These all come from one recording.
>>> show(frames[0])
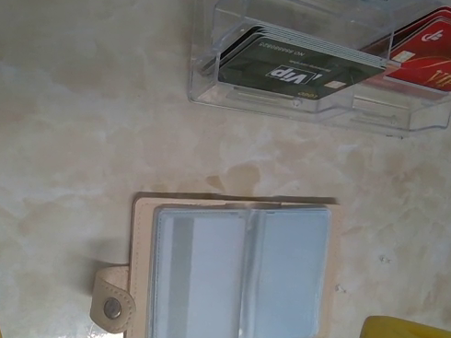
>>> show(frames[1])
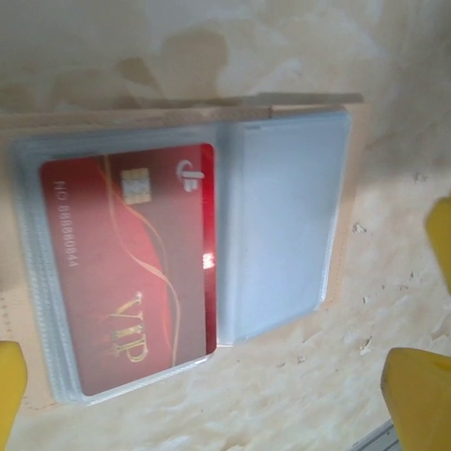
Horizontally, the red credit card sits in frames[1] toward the left.
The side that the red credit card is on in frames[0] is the right.
